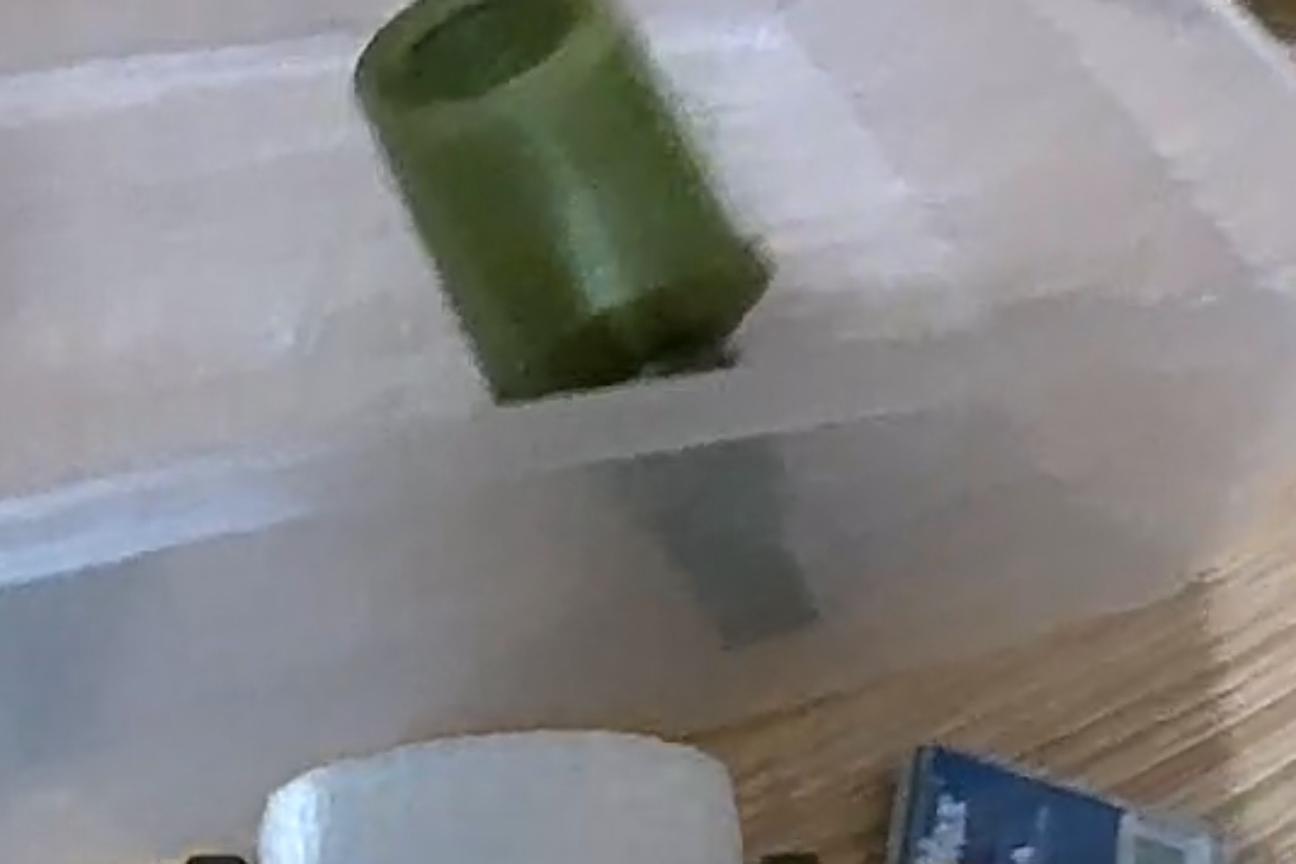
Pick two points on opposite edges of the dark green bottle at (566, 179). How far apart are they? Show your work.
Physical size ~ 3.7 cm
Edges: (420, 247), (688, 123)
Apparent size = sqrt((688 - 420)**2 + (247 - 123)**2) = 295 px
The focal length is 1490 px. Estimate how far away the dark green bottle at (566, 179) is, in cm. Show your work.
Distance from the camera = focal length * physical size / apparent size = 1490 * 3.7 / 295 = 18.7 cm
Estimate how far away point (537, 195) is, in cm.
17.5
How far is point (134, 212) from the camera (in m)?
0.229
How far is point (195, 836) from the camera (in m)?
0.162
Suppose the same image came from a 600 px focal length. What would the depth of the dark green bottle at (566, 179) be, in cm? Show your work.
Distance from the camera = focal length * physical size / apparent size = 600 * 3.7 / 295 = 7.5 cm
